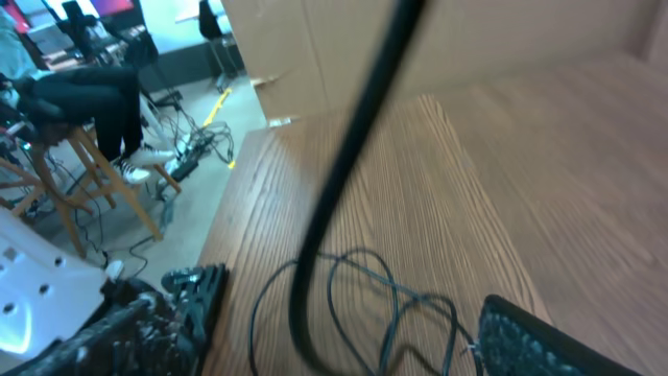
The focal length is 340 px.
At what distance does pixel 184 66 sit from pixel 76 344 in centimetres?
413.9

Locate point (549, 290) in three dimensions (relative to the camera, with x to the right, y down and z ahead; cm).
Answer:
(22.6, 10.8, 34.8)

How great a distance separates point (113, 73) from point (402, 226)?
1.780 m

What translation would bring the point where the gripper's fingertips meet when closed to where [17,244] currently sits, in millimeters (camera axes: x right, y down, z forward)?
(-196, 2, 115)

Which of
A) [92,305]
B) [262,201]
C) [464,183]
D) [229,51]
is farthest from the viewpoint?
[229,51]

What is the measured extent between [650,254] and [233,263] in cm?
49.5

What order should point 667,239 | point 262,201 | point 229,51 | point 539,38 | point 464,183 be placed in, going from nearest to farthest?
1. point 667,239
2. point 464,183
3. point 262,201
4. point 539,38
5. point 229,51

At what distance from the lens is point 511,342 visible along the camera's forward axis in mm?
78

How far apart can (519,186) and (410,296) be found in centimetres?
22.7

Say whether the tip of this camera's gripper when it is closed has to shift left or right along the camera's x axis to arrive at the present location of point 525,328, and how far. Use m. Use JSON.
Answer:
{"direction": "right", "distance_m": 0.043}

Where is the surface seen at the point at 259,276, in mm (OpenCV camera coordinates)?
(-96, 121, 455)

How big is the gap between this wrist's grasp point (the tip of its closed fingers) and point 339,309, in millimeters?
313

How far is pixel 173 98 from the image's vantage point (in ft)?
11.197

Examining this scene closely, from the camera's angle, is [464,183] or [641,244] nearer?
[641,244]

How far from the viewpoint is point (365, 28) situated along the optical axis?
26.00 inches

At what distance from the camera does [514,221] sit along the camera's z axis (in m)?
0.424

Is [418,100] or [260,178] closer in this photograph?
[260,178]

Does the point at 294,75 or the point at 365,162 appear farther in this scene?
the point at 294,75

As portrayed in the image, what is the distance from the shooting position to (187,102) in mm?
3592

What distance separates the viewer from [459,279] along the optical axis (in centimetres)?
38.2

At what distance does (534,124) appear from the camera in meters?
0.562

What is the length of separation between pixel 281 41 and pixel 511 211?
52.0 centimetres

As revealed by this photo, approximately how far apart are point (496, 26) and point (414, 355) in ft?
2.108

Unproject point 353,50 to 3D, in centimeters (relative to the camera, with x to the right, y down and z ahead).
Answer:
(4.5, -27.5, 68.6)

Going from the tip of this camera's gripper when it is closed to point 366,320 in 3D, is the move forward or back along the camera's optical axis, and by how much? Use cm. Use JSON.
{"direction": "forward", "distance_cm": 27.7}

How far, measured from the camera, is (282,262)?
46.3 centimetres

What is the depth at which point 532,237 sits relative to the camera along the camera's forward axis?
401mm
